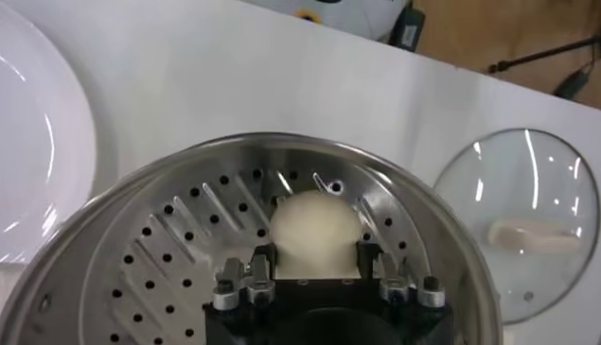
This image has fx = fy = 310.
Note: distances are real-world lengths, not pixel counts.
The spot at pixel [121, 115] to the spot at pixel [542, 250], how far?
53.4 cm
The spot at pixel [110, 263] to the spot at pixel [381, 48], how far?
36.8 cm
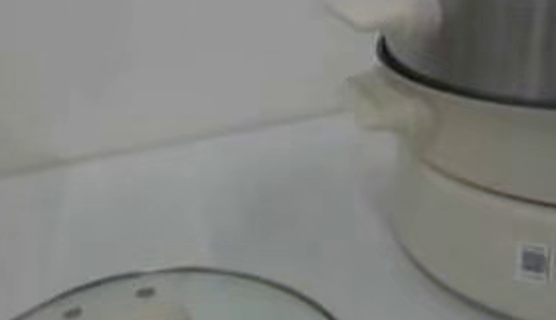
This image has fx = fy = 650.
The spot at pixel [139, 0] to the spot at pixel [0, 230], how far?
26.2 cm
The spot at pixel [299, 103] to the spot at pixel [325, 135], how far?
5.4 cm
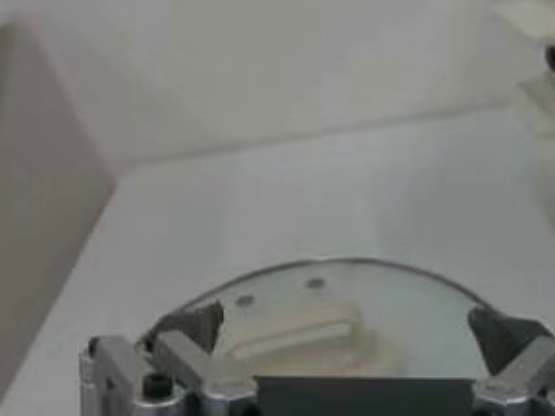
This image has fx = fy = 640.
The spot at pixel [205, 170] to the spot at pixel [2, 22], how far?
25.4 cm
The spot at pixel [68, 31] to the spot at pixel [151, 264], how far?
28.1 cm
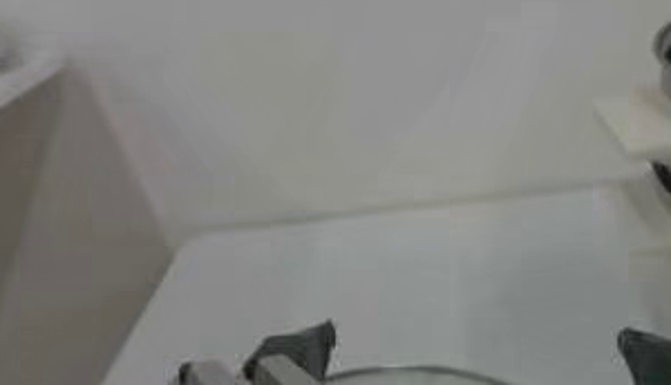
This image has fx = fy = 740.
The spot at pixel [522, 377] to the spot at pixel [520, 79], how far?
29.9 cm
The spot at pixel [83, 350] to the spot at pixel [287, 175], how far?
31.2 cm
